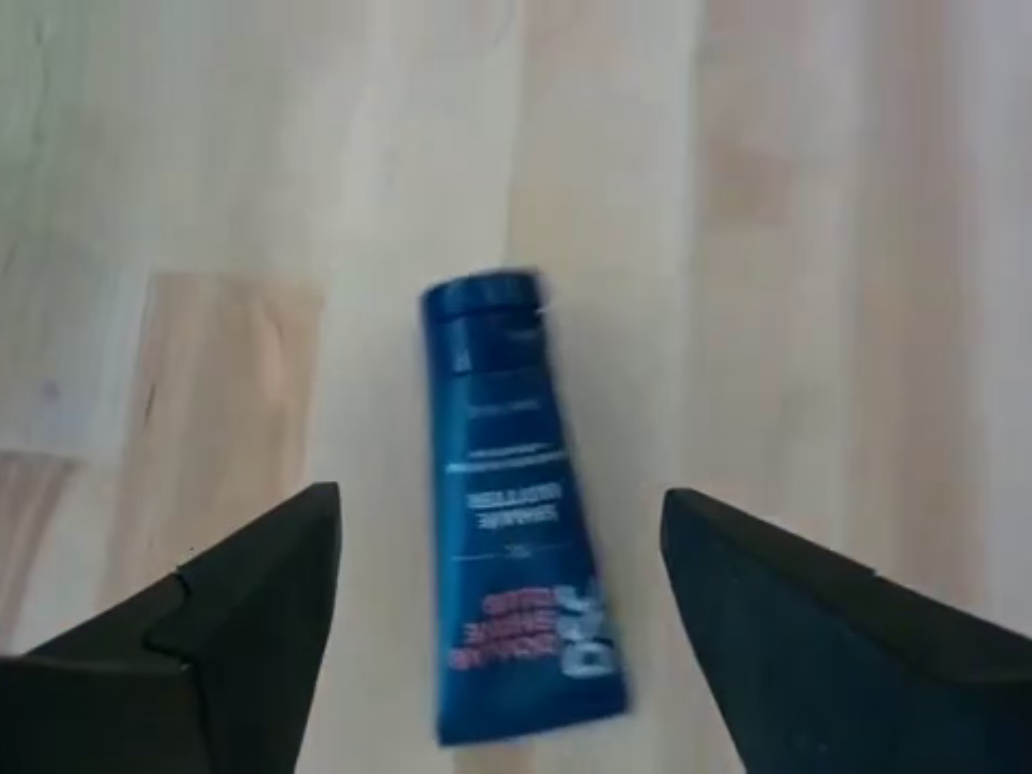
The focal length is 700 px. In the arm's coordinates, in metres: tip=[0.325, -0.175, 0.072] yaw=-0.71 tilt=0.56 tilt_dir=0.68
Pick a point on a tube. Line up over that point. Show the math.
Tube: pixel (514, 506)
Going straight down, the gripper lands at: (460, 523)
Offset right in the image ≈ 0.012 m
Offset up in the image ≈ 0.004 m
Image right, in the arm's axes = (cos(yaw), sin(yaw)) = (cos(-0.71), sin(-0.71)) = (0.758, -0.652)
Image up, in the arm's axes = (-sin(yaw), cos(yaw)) = (0.652, 0.758)
Move = offset right × image right + offset up × image up = 0.012 × (0.758, -0.652) + 0.004 × (0.652, 0.758) = (0.012, -0.005) m
Target = tip + move = (0.325, -0.175) + (0.012, -0.005) = (0.337, -0.180) m
Length of the move = √(0.012² + (-0.005)²) = 0.013 m
Lined up before moving (within 0.02 m)? 0.013 < 0.02, so yes
